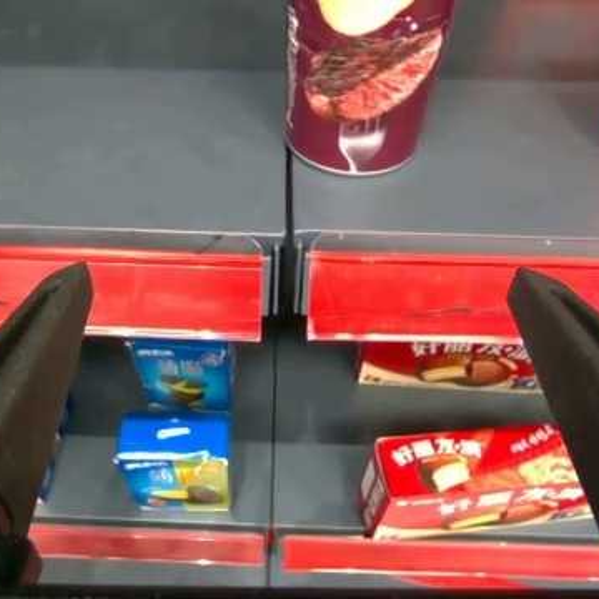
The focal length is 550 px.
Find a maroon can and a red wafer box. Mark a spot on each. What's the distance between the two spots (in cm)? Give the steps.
Maroon can: pixel (365, 49), depth ≈ 20.6 cm
Red wafer box: pixel (455, 481), depth ≈ 43.8 cm
Difference in the image plane ≈ 27.0 cm
Depth difference = 43.8 - 20.6 = 23.2 cm
Distance = √(difference in the image plane² + depth difference²) = √(27.0² + 23.2²) = 35.6 cm
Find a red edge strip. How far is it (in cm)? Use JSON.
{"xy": [203, 548], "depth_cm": 52.9}
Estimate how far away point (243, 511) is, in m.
0.53
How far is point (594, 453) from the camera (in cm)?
9.2
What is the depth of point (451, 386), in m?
0.61
